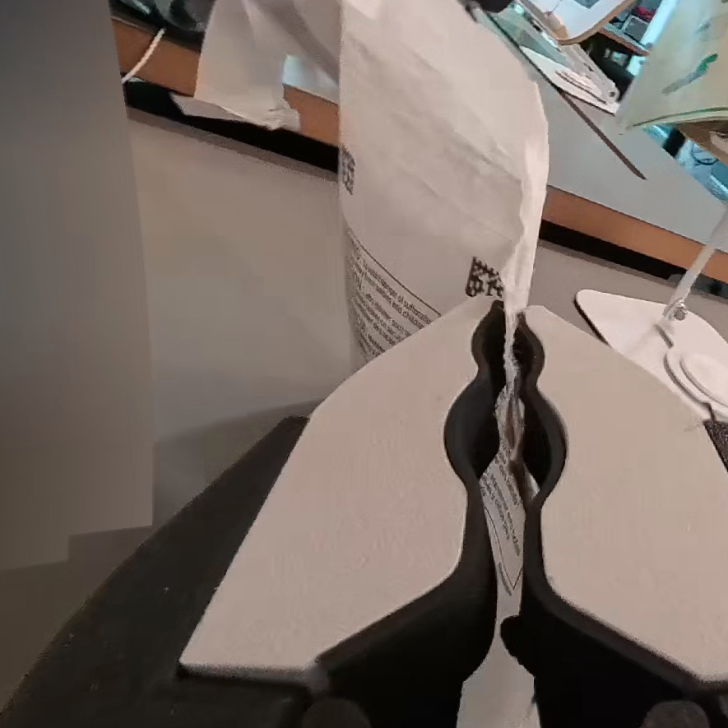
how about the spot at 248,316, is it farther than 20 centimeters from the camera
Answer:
Yep
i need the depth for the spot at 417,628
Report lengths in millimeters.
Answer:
68
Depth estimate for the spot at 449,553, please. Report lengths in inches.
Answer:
2.9
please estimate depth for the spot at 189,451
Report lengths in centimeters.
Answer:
28.0
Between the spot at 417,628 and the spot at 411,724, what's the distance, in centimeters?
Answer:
17.2
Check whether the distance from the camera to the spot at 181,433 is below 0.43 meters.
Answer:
Yep
